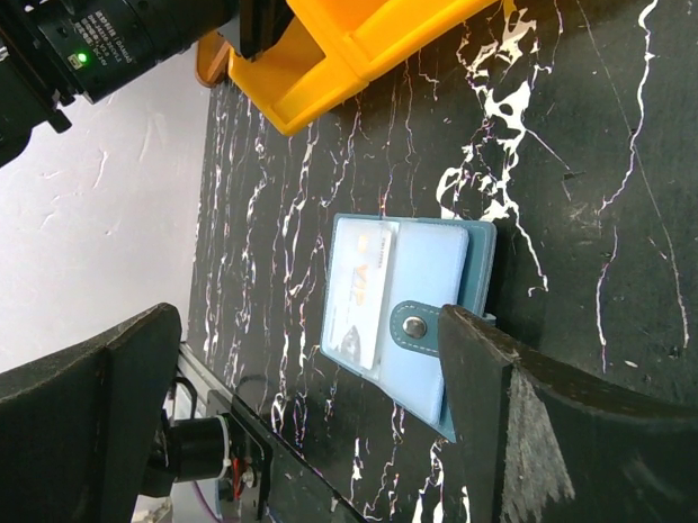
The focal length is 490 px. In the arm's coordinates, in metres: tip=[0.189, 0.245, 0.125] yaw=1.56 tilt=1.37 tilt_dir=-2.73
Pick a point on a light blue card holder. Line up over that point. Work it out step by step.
Light blue card holder: pixel (440, 248)
Spot straight below the gripper: (551, 328)
Error right in the image ~ -0.045 m
Error up in the image ~ 0.044 m
Image right, in the arm's axes = (cos(yaw), sin(yaw)) = (cos(1.56), sin(1.56)) = (0.011, 1.000)
Image up, in the arm's axes = (-sin(yaw), cos(yaw)) = (-1.000, 0.011)
Move = error right * image right + error up * image up = -0.045 * (0.011, 1.000) + 0.044 * (-1.000, 0.011) = (-0.044, -0.045) m
Goal = tip + move = (0.189, 0.245) + (-0.044, -0.045) = (0.145, 0.200) m
Distance to move = sqrt((-0.044)**2 + (-0.045)**2) = 0.063 m
Lined up already (within 0.02 m)? 0.063 >= 0.02, so no
